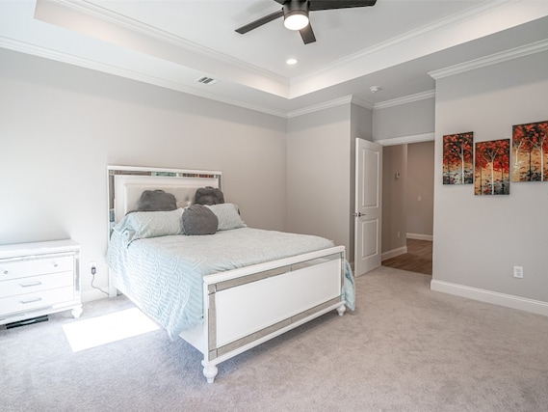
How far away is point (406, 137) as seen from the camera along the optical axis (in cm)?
452

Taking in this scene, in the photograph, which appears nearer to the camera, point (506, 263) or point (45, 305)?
point (45, 305)

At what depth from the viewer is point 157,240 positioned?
9.15 ft

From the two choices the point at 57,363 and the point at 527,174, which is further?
the point at 527,174

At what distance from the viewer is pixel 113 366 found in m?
2.05

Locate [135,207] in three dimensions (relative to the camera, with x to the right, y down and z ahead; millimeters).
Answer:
(-1613, 21, 3420)

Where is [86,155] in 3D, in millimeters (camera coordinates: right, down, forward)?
(-2035, -543, 3166)

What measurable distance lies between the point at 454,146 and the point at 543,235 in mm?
1234

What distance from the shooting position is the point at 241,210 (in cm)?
468

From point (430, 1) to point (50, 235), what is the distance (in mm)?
4196

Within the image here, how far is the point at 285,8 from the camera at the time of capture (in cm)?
230

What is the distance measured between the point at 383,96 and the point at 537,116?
1.88 metres

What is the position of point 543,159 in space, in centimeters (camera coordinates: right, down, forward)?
(257, -44, 298)

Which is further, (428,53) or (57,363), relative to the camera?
(428,53)

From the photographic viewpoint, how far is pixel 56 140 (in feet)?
9.74

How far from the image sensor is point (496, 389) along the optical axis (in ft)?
6.16

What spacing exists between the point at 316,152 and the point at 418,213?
422 centimetres

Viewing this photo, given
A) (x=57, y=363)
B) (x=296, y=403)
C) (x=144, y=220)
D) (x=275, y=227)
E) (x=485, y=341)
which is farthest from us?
(x=275, y=227)

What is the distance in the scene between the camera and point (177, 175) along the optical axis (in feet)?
12.5

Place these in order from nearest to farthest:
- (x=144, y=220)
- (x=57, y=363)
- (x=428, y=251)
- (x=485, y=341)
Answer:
(x=57, y=363) < (x=485, y=341) < (x=144, y=220) < (x=428, y=251)

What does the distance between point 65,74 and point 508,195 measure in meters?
4.73

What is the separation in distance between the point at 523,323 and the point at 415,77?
282cm

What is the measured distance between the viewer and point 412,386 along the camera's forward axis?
1.89 meters
